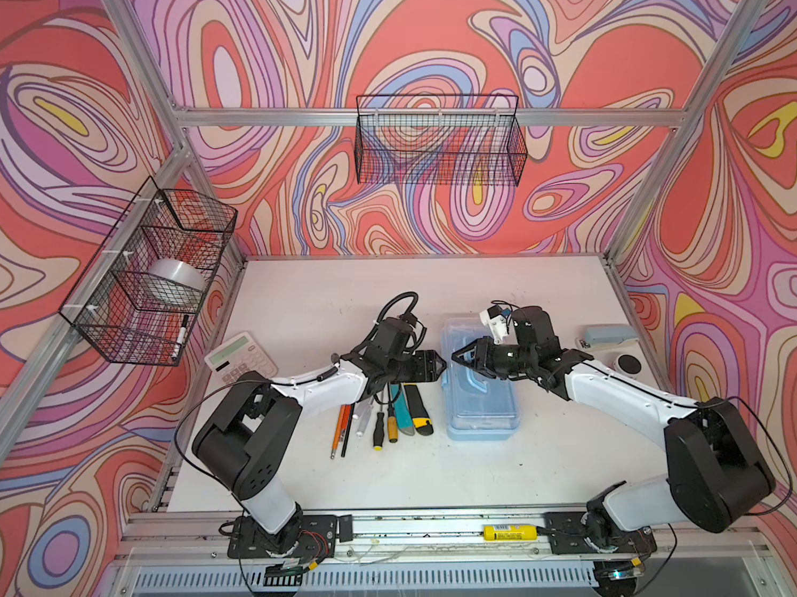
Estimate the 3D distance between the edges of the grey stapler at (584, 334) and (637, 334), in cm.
14.2
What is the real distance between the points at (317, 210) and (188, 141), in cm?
35.5
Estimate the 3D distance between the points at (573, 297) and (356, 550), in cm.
84.9
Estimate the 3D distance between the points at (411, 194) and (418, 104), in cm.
25.1
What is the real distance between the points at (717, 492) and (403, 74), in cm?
91.6
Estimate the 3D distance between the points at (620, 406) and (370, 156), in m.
0.821
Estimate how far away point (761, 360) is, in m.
0.739
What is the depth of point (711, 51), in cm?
83.2
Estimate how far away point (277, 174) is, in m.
1.061
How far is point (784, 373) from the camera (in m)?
0.696
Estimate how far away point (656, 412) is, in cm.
49.0
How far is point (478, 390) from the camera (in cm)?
81.3
